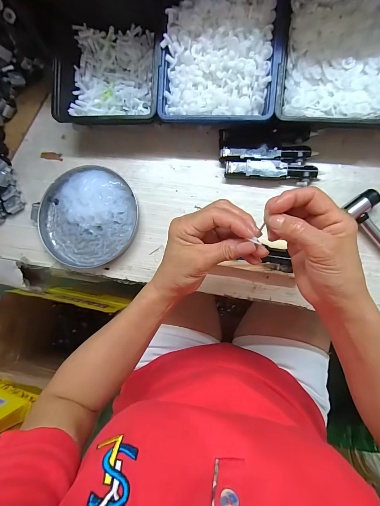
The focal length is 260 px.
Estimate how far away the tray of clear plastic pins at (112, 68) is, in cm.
37.0
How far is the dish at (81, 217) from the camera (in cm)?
37.4
